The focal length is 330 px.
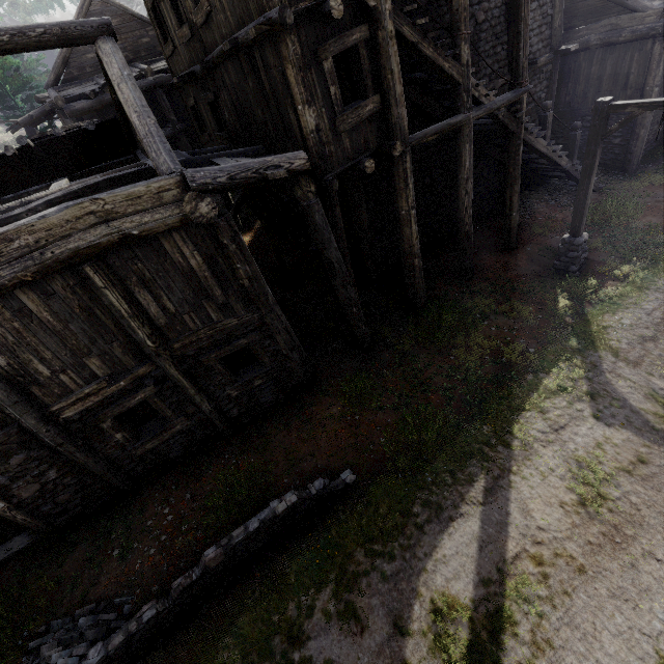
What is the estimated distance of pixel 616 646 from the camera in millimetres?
4340

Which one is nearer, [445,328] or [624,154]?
[445,328]

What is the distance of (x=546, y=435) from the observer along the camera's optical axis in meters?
6.81

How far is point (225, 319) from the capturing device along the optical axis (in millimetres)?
7344

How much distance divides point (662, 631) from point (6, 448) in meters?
10.7

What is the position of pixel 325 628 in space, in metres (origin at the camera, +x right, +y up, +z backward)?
(-0.10, -4.56, -5.11)

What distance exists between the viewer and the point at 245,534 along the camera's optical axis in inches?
227

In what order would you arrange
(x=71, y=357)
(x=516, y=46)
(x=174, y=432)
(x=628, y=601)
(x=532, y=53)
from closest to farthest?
(x=628, y=601)
(x=71, y=357)
(x=174, y=432)
(x=516, y=46)
(x=532, y=53)

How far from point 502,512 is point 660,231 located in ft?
39.0

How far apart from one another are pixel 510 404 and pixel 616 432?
1.88m

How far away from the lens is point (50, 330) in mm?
5848

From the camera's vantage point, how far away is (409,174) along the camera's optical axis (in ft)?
28.1

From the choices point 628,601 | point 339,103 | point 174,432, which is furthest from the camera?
point 174,432

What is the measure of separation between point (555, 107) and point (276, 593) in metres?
21.8

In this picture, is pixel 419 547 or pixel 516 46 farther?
pixel 516 46

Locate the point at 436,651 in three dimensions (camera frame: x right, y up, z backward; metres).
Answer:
(1.48, -4.52, -4.70)

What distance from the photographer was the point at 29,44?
721 cm

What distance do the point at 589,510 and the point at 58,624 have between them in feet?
31.3

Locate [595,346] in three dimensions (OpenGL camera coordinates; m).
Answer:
(6.58, -0.35, -8.30)

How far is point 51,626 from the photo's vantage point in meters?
5.93

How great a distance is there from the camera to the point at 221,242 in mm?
6590

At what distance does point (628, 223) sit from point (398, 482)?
1309cm

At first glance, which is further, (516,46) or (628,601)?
(516,46)
